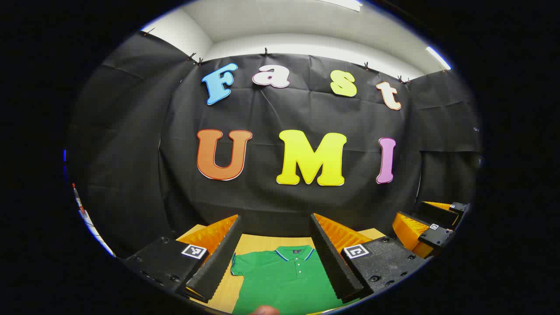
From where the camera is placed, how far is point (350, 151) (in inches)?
25.84

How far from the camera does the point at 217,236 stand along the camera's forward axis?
92mm

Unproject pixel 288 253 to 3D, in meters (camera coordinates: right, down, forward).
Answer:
(0.040, 0.448, 0.465)

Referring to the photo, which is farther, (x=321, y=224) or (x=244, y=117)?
(x=244, y=117)

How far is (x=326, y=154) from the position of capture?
657mm

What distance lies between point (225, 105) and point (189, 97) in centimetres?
27.6

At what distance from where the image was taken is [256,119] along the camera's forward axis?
2.210 ft

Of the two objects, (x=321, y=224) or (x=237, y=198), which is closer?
(x=321, y=224)

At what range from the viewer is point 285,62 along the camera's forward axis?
0.70 meters

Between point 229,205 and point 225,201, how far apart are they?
33 mm

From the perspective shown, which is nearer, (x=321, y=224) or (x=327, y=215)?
(x=321, y=224)

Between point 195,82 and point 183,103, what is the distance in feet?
0.64

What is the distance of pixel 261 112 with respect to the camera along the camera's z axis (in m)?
0.68

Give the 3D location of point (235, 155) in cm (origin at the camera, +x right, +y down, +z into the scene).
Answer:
(-21.2, -2.5, 65.7)

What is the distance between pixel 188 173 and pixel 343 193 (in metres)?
0.81

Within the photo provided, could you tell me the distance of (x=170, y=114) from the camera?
606 millimetres

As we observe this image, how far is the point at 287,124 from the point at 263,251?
0.68 meters

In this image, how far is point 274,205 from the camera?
0.64 metres

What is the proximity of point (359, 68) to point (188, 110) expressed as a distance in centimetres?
122.8

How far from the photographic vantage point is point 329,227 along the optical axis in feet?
0.36

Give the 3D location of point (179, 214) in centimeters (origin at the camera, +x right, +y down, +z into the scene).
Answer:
(-58.0, 35.9, 60.6)
